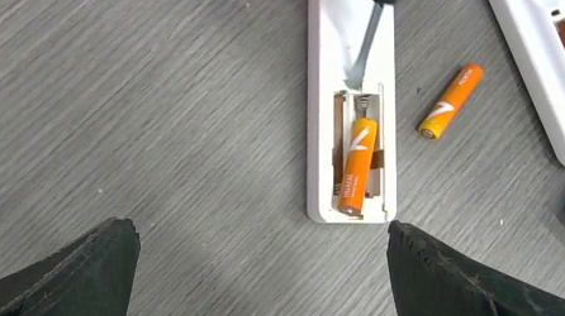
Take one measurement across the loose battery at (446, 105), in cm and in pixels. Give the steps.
Physical size ≈ 4.4 cm
Edges: (425, 136), (477, 64)
Size in the image = √((477 - 425)² + (136 - 64)²) = 89 px
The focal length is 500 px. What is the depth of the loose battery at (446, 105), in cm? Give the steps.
Distance from the camera = focal length × physical size / size in the image = 500 × 4.4 / 89 = 24.7 cm
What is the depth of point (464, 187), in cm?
24.2
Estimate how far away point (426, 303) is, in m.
0.11
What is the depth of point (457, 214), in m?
0.24
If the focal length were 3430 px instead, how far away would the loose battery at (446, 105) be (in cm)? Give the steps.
Distance from the camera = focal length × physical size / size in the image = 3430 × 4.4 / 89 = 169.6 cm
